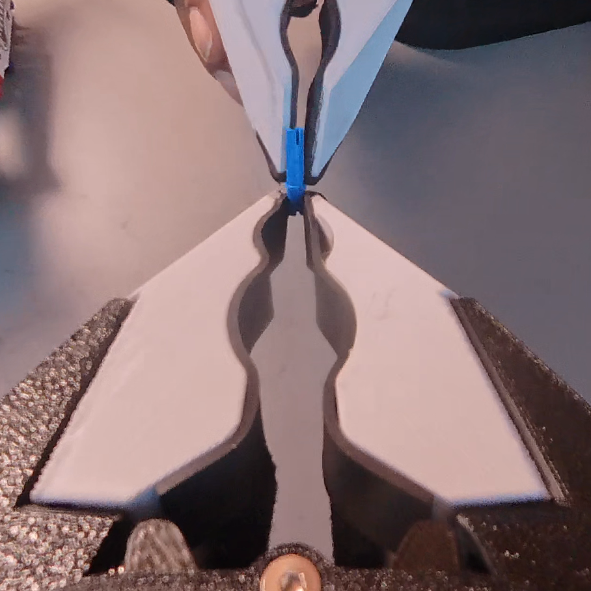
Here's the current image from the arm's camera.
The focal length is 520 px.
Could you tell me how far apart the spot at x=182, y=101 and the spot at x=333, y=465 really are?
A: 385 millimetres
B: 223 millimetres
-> B
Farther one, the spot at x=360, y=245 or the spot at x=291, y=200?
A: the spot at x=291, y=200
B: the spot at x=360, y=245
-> A
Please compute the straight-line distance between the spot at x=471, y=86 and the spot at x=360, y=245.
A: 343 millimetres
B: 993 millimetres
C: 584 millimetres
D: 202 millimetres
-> D
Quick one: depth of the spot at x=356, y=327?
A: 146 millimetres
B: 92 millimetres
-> B
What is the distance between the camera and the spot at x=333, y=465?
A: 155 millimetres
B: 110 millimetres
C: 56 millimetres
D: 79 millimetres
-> D
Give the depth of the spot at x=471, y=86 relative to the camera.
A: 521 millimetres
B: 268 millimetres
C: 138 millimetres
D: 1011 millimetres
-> B
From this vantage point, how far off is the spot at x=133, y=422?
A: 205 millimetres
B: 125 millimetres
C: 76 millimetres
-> C
